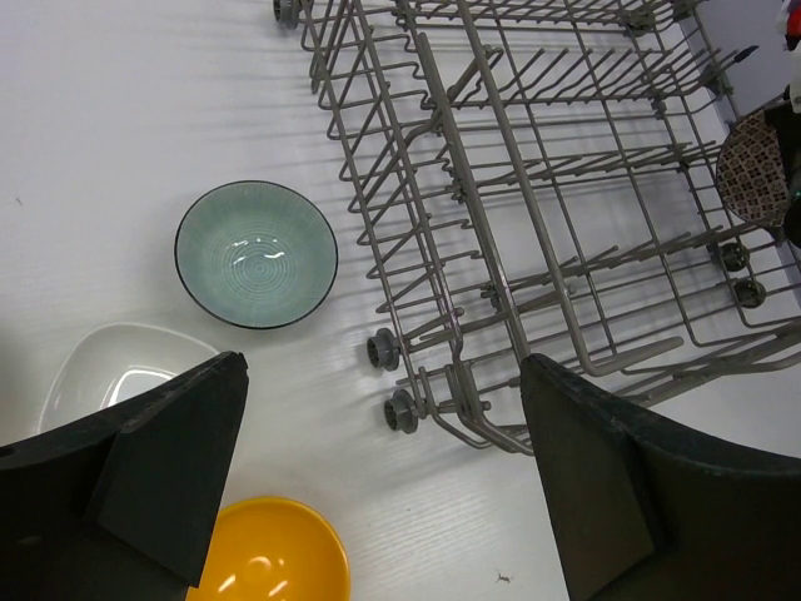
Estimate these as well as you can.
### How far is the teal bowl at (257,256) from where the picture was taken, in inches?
Depth: 14.8 in.

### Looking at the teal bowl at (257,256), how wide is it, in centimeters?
11.2 cm or so.

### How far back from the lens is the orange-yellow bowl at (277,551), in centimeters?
The orange-yellow bowl at (277,551) sits about 33.0 cm away.

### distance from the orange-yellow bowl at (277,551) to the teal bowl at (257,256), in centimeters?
They're about 21.2 cm apart.

